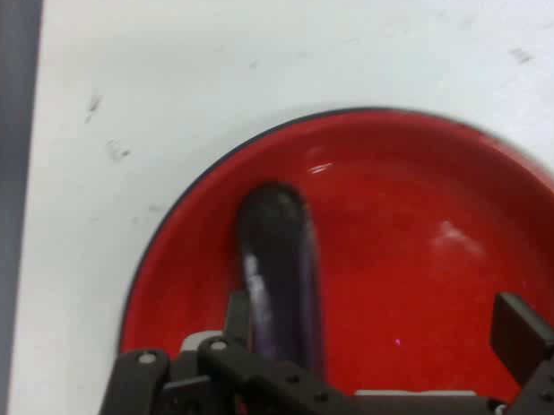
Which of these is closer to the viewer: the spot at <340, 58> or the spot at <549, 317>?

spot at <549, 317>

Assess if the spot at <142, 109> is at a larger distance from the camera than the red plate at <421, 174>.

yes

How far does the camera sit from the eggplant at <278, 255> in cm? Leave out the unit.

26.5

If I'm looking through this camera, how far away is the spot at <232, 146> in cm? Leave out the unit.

32.4

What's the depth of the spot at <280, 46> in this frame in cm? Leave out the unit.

33.2

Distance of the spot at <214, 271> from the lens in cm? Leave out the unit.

30.4

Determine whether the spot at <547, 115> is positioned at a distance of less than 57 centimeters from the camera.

yes

